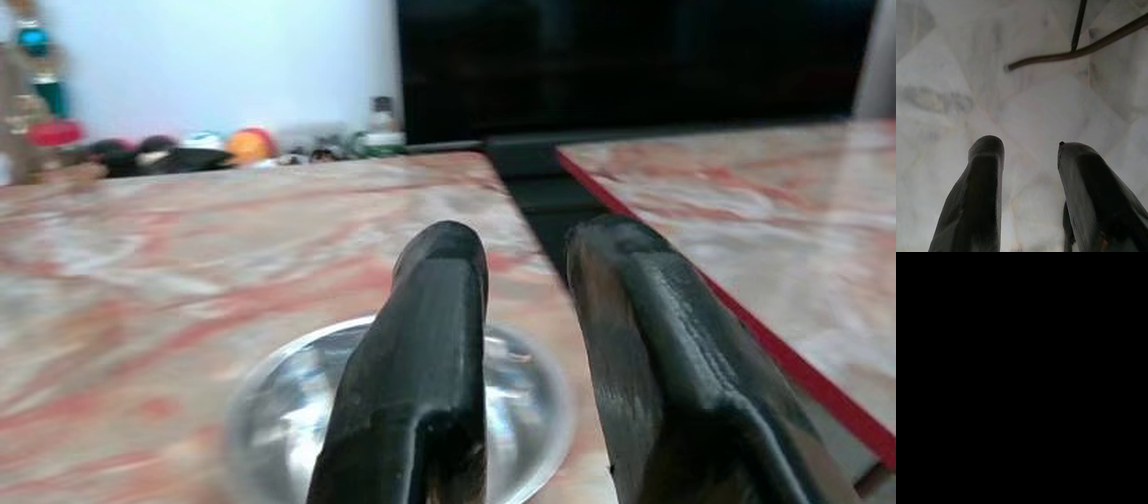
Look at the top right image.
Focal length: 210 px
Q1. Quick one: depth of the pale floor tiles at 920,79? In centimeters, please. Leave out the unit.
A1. 70.3

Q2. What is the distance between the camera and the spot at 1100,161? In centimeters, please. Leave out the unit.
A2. 7.6

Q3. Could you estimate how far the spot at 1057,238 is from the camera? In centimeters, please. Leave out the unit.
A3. 60.3

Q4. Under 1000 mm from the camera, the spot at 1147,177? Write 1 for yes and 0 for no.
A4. 1

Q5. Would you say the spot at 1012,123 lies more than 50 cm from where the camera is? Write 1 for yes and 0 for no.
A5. 1

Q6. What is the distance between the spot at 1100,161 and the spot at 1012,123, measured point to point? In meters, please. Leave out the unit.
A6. 0.578

